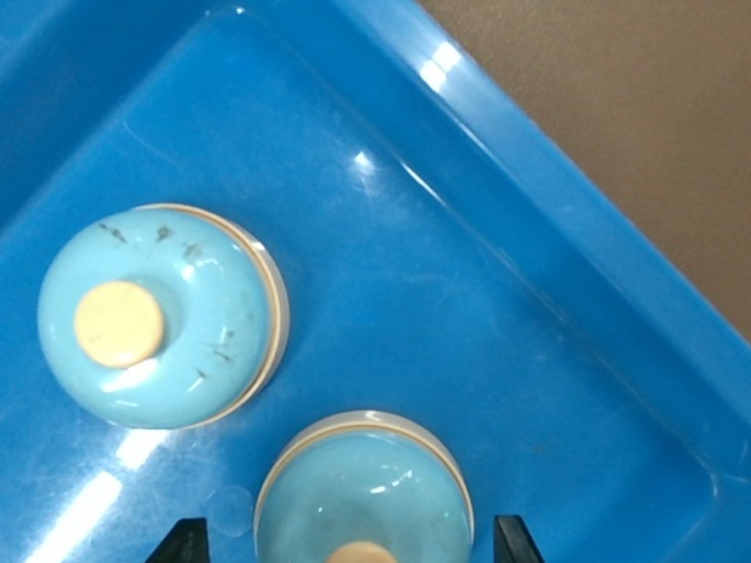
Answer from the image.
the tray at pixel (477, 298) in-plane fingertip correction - right 4 cm and up 7 cm
